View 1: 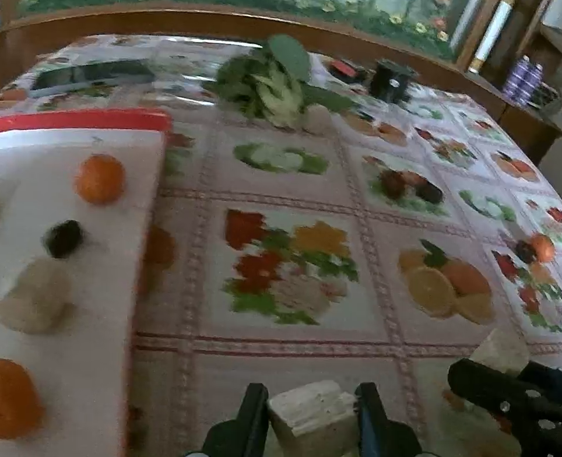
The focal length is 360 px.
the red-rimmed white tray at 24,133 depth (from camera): 263 millimetres
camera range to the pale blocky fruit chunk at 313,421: 91 millimetres
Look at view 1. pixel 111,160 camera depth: 223 millimetres
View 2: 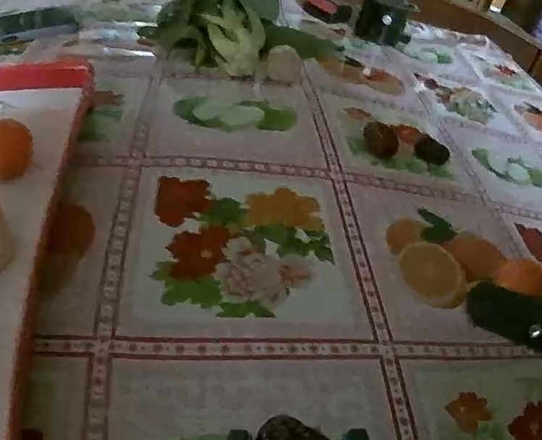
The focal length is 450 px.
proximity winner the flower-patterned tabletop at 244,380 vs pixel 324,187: the flower-patterned tabletop at 244,380
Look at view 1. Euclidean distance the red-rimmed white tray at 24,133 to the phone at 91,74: 165 millimetres
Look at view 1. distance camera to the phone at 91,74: 388 millimetres
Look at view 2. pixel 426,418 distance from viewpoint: 164 millimetres
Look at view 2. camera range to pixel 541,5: 1259 millimetres
